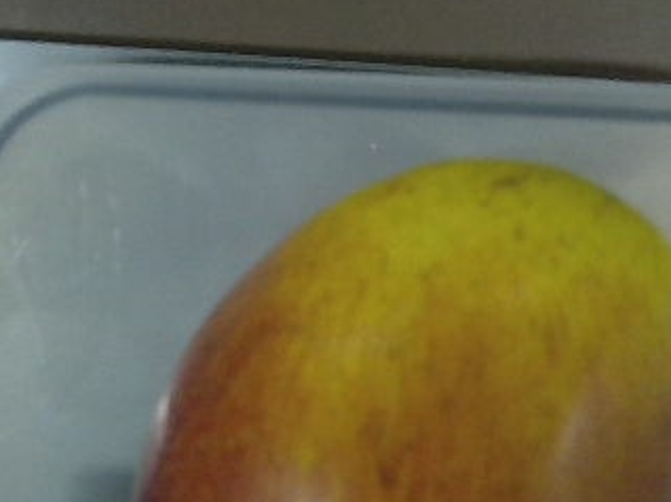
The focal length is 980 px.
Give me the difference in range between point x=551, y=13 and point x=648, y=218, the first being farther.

32 mm.

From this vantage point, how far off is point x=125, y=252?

150 mm.

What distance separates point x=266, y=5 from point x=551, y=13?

52 mm.

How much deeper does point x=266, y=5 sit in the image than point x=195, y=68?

34 mm.

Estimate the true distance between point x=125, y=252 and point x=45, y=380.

25 mm.

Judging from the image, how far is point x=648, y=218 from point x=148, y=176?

75 mm.

